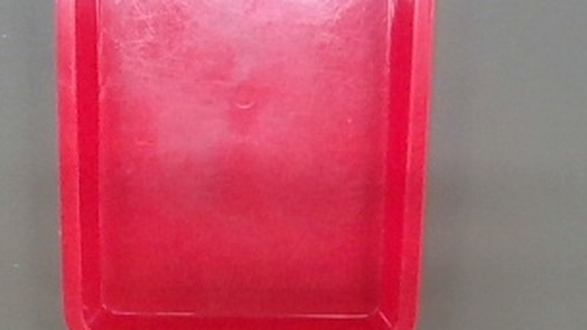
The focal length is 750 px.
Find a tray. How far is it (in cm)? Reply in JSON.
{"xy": [246, 41], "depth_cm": 55.1}
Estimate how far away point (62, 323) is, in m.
0.586
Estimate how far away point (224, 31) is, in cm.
54.9
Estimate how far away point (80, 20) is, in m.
0.527
